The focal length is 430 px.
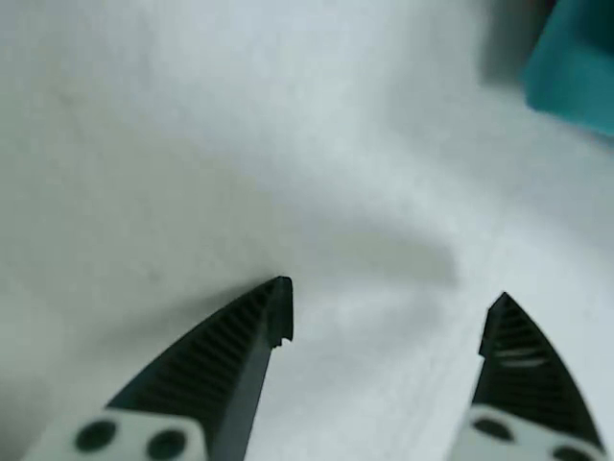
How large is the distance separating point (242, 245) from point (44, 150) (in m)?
0.05

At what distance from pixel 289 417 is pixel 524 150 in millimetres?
108

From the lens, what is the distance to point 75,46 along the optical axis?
0.10 meters

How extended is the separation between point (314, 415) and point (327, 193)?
0.07 meters

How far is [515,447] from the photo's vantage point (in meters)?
0.07

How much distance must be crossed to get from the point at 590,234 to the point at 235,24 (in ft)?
0.42

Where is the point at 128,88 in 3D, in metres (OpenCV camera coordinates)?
(-0.048, -0.036, 0.109)

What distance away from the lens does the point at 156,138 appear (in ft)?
0.37

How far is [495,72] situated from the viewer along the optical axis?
0.423 feet

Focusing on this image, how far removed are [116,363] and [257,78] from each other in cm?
8.5

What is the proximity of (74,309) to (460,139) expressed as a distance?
0.383 feet

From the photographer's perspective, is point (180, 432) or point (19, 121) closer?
point (180, 432)

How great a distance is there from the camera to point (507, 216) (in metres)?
0.14

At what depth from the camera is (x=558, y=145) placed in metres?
0.14

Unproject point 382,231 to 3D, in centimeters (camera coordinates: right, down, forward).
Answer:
(1.9, 0.0, 12.8)

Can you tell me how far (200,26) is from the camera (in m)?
0.11

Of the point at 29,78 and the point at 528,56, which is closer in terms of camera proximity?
the point at 29,78

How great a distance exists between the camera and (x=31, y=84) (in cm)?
10.4

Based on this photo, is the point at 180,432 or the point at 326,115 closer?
the point at 180,432

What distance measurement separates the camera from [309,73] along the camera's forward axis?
0.12 meters

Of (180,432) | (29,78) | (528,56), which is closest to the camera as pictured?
(180,432)

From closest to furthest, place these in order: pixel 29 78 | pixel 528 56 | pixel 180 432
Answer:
pixel 180 432, pixel 29 78, pixel 528 56

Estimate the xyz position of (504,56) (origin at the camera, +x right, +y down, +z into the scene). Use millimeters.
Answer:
(55, -52, 129)
